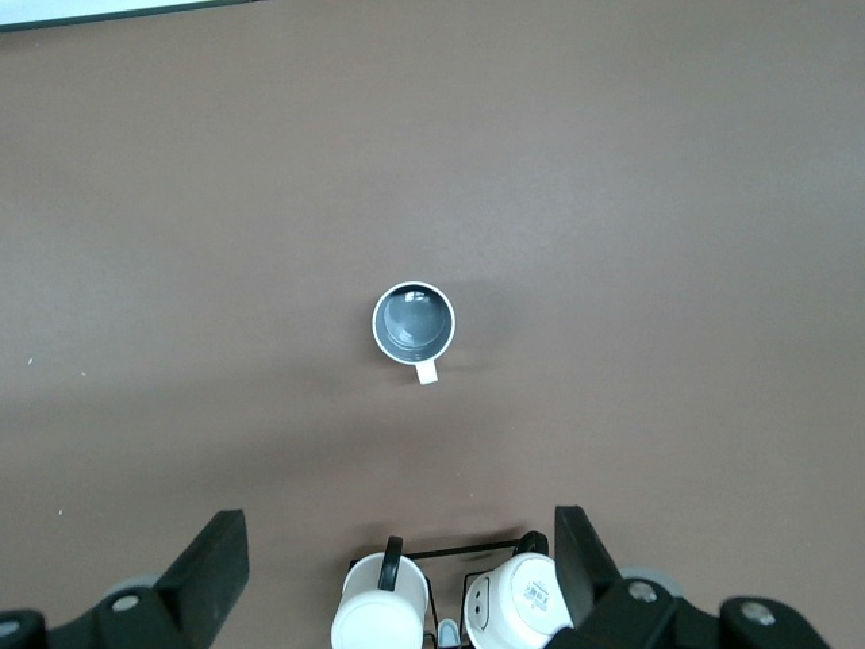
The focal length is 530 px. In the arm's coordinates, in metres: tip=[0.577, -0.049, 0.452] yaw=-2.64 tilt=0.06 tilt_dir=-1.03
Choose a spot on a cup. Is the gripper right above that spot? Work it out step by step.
Cup: at (412, 317)
Where the gripper would land: (423, 361)
Gap right in the picture ≈ -0.013 m
Gap up in the picture ≈ 0.046 m
Picture right, in the arm's axes = (cos(yaw), sin(yaw)) = (cos(-2.64), sin(-2.64)) = (-0.877, -0.481)
Picture up, in the arm's axes = (-sin(yaw), cos(yaw)) = (0.481, -0.877)
Move = gap right · picture right + gap up · picture up = -0.013 · (-0.877, -0.481) + 0.046 · (0.481, -0.877) = (0.034, -0.034) m
New position = tip + move = (0.577, -0.049) + (0.034, -0.034) = (0.611, -0.083) m
Length of the move = √(0.034² + (-0.034)²) = 0.048 m
Lined up (within 0.02 m)? 0.048 ≥ 0.02, so no
